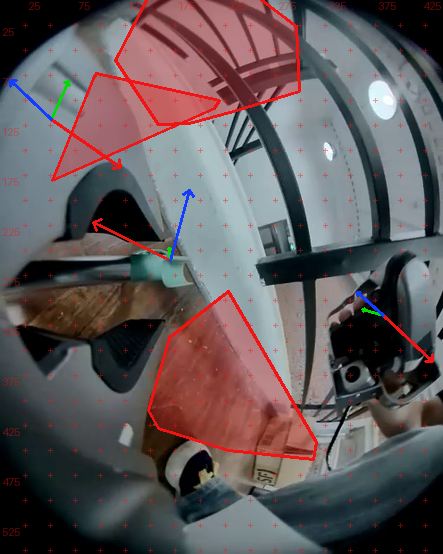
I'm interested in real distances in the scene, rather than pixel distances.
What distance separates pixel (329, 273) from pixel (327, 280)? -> 17.3 feet.
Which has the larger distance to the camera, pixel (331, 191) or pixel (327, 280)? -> Pixel (327, 280).
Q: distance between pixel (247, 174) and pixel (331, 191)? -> 9.8 feet.
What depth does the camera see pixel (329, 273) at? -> 0.7 feet.
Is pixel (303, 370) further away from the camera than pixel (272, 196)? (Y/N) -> N.
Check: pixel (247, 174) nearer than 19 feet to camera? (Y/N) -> Y.
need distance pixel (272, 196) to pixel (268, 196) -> 0.5 feet.
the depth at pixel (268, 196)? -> 13.7 feet.
